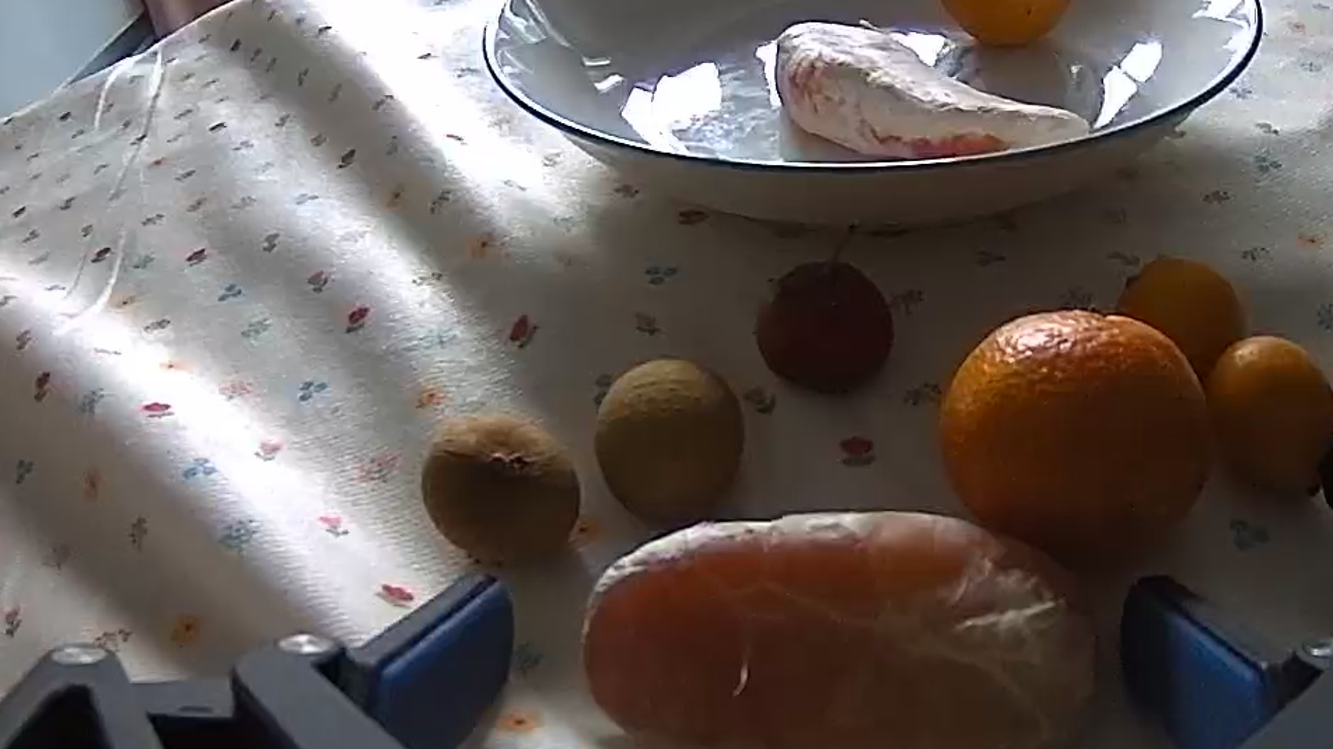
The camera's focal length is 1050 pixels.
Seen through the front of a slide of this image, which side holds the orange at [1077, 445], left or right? Right
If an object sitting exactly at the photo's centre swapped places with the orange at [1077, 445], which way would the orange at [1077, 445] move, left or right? Left
